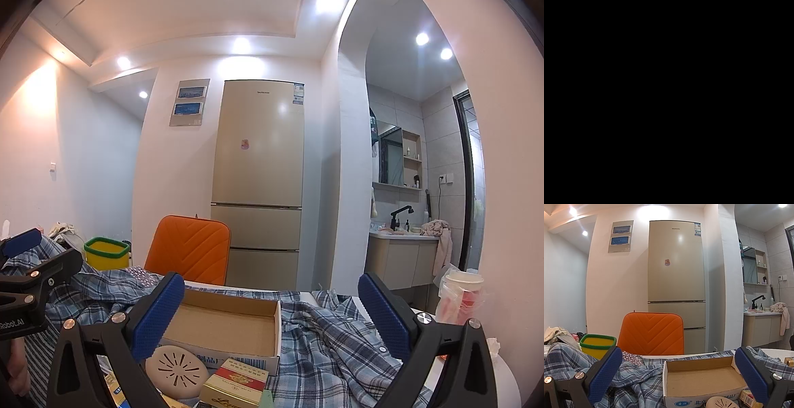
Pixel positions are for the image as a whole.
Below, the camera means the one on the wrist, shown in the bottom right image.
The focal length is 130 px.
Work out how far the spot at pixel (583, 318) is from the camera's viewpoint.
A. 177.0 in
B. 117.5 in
B.
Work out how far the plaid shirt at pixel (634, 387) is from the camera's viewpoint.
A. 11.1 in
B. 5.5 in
A.
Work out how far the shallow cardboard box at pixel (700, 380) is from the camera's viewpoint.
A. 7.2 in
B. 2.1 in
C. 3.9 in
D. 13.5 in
D.
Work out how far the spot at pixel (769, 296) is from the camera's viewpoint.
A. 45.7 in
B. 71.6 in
B.
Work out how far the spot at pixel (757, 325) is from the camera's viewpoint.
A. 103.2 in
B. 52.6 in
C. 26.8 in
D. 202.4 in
B.
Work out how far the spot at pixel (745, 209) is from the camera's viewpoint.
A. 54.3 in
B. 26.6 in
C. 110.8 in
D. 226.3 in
A.
